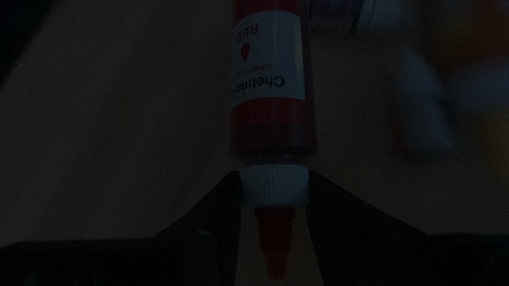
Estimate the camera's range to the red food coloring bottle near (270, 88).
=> Roughly 9.6 cm
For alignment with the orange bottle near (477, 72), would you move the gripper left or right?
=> Right
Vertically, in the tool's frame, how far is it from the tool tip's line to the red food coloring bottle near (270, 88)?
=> Up: 4.1 cm
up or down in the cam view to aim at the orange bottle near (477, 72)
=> Up
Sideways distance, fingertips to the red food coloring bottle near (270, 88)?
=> Left: 0.4 cm
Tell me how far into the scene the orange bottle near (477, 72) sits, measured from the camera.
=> Roughly 9.1 cm
